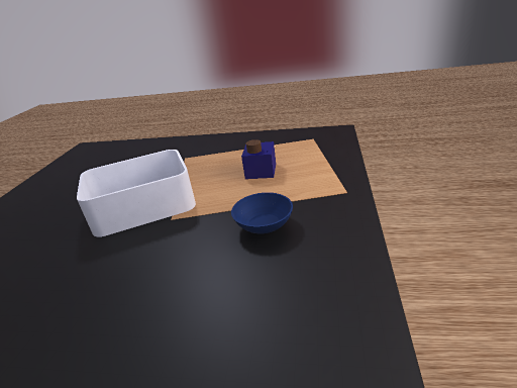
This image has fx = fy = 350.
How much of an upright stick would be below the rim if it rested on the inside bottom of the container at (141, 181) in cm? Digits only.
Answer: 7.9
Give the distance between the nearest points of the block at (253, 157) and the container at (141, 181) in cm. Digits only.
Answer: 12.8
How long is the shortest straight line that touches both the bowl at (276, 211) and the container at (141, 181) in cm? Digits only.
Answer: 11.5
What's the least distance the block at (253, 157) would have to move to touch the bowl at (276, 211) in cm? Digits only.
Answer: 12.7
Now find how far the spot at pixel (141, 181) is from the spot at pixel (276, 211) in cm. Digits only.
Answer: 34.7
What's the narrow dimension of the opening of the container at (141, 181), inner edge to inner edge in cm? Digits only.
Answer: 14.5
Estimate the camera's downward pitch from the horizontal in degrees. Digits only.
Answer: 30
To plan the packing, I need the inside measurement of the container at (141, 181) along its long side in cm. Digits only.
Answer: 20.3
